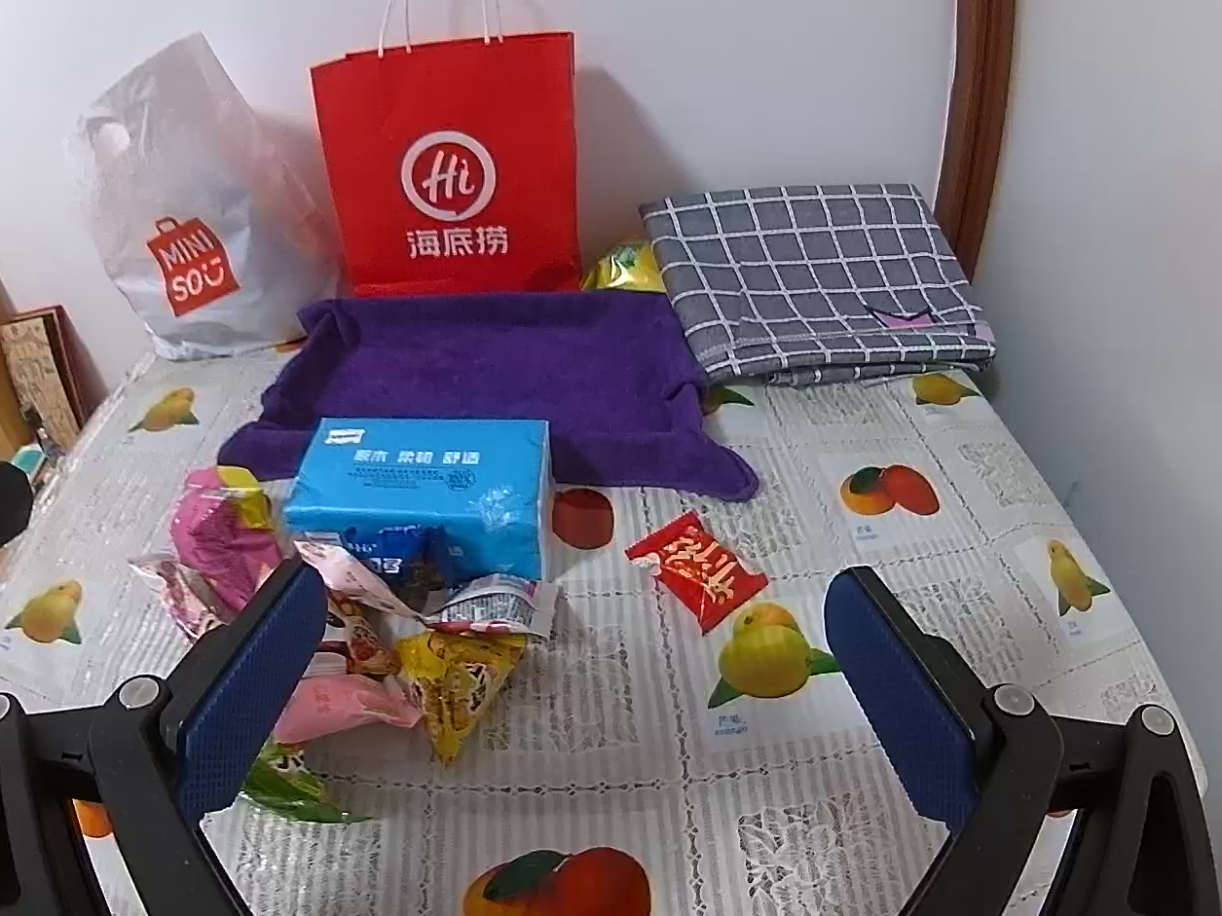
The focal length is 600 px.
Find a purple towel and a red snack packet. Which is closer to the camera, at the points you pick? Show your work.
Purple towel: pixel (599, 364), depth ≈ 51.9 cm
Red snack packet: pixel (701, 570), depth ≈ 32.7 cm
Compare the depths: 32.7 < 51.9
Closer: red snack packet
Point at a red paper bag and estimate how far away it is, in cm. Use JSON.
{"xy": [447, 145], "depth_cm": 47.4}
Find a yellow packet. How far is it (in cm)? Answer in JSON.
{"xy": [453, 677], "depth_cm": 24.3}
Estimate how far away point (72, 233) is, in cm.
60.5
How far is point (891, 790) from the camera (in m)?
0.22
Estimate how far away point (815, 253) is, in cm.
57.0
